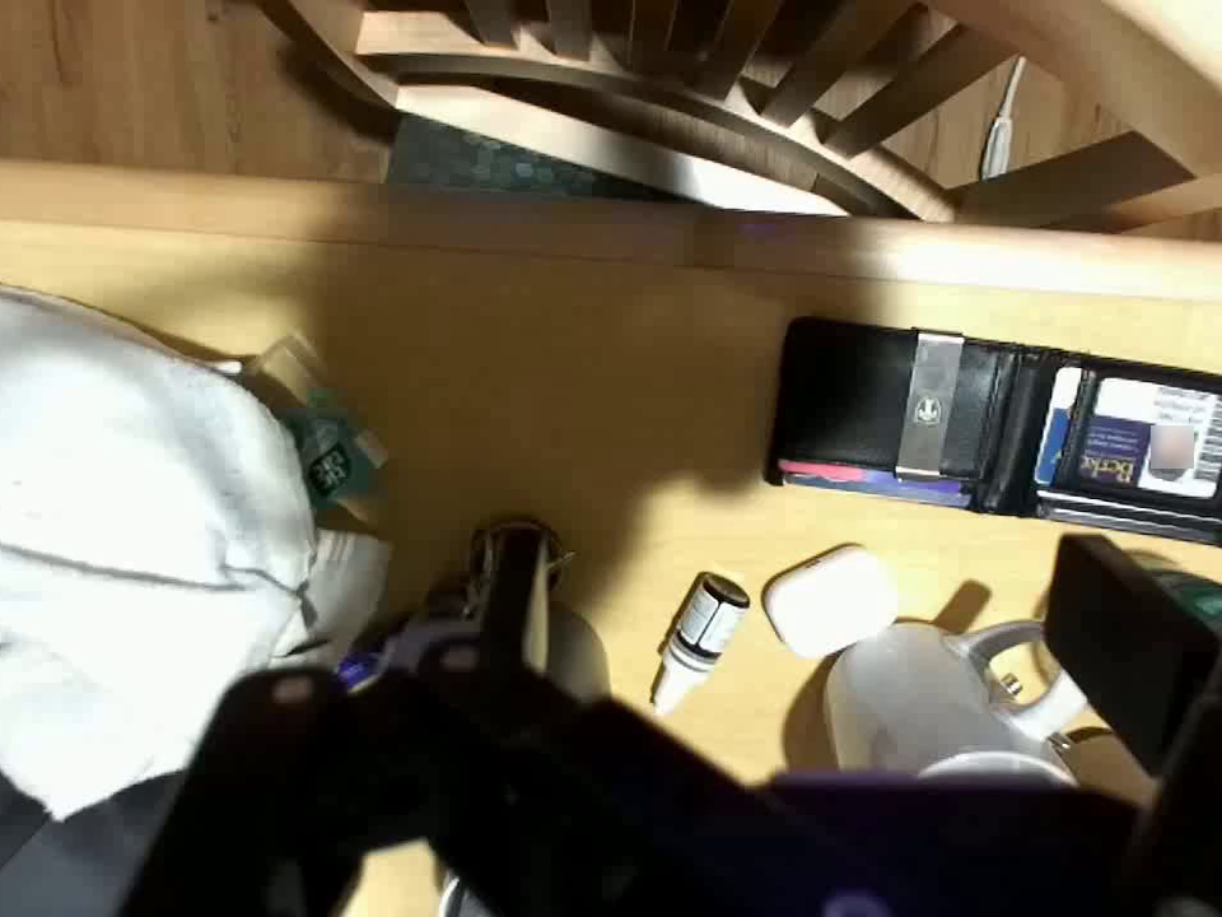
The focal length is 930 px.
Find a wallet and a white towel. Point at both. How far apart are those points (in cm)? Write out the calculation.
Wallet: pixel (937, 418), depth ~ 43.1 cm
White towel: pixel (55, 488), depth ~ 33.4 cm
Difference across the image ~ 35.0 cm
Depth difference = 43.1 - 33.4 = 9.7 cm
Distance = sqrt(difference across the image**2 + depth difference**2) = sqrt(35.0**2 + 9.7**2) = 36.3 cm
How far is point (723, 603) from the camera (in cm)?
44.7
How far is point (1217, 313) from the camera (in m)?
0.428
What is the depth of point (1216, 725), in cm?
9.5
